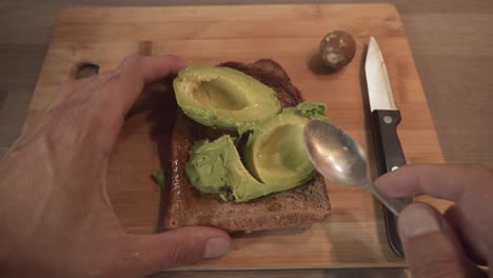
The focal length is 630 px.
Q1. i need the depth for the toasted bread slice @ (x=257, y=209)
Answer in cm. Leave out the unit.
A1. 47.1

Q2. The toasted bread slice @ (x=257, y=209) from the avocado half @ (x=259, y=156), distance (cm)? Leave out the unit.
A2. 4.0

Q3. How far are the kitchen knife @ (x=383, y=130) and the black knife handle @ (x=389, y=163) from each other (cm)? Leave out the unit.
A3. 3.1

Q4. Work out how far the surface at (x=239, y=131) is from the camera's viewpoint. Answer in cm. Leave out the unit.
A4. 46.6

Q5. So how far away from us is the kitchen knife in this picture (cm)? Leave out the unit.
A5. 51.1

